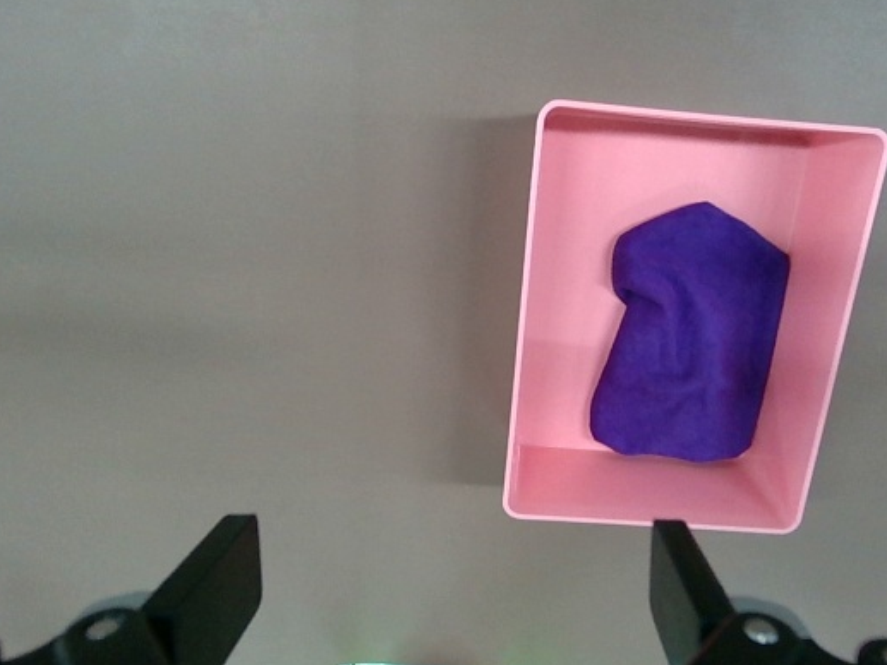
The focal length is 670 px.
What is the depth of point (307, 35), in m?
0.52
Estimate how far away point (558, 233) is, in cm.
56.6
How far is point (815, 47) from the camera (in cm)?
52.5
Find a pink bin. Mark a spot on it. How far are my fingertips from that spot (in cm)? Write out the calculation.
Where the fingertips would meet: pixel (463, 533), depth ≈ 16.4 cm
Pink bin: pixel (615, 168), depth ≈ 55.0 cm
Forward = object depth - fingertip depth = 55.0 - 16.4 = 38.6 cm
Right of the fingertips ≈ 10.0 cm
Down from the fingertips ≈ -16.2 cm
Distance = √(forward² + right² + down²) = √(38.6² + 10.0² + (-16.2)²) = 43.0 cm
